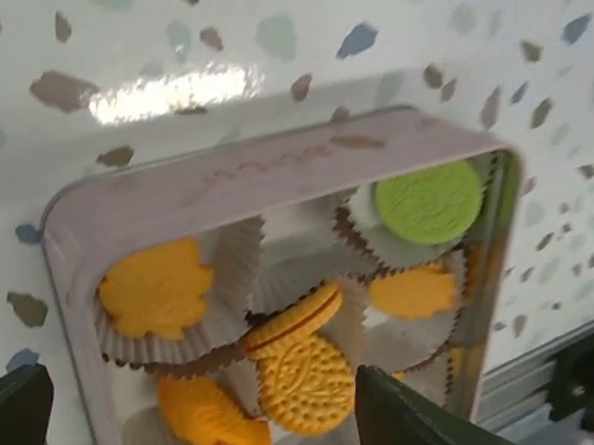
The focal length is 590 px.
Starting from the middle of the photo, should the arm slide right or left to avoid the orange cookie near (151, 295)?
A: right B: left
A: right
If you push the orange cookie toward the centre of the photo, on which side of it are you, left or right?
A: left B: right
A: left
